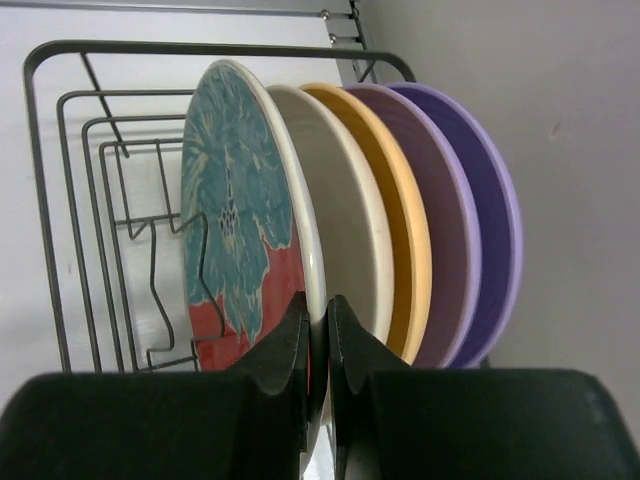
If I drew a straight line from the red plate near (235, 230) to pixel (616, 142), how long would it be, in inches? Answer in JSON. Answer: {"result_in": 10.3}
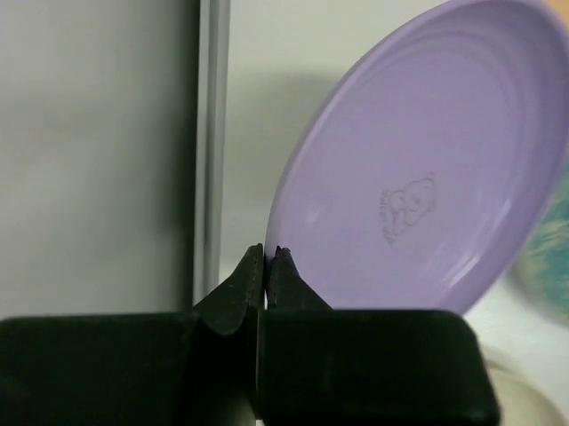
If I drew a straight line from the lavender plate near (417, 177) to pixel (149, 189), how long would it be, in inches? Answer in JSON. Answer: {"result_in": 10.1}
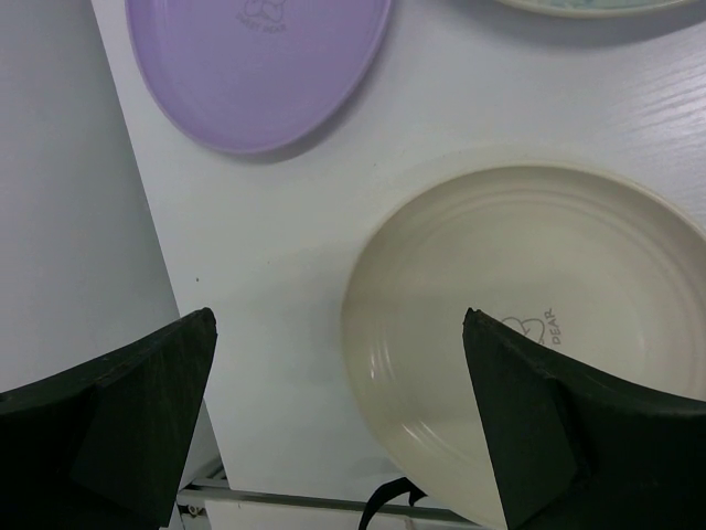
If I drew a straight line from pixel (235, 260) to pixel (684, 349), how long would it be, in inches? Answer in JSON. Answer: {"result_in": 10.8}
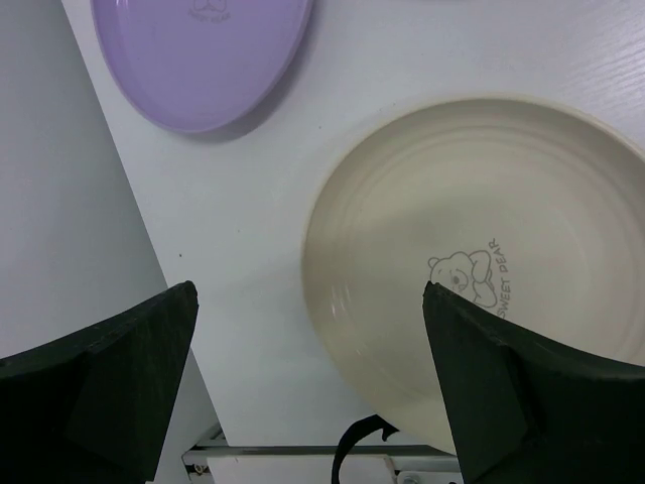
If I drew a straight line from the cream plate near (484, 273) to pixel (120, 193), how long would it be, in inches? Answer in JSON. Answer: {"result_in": 15.1}
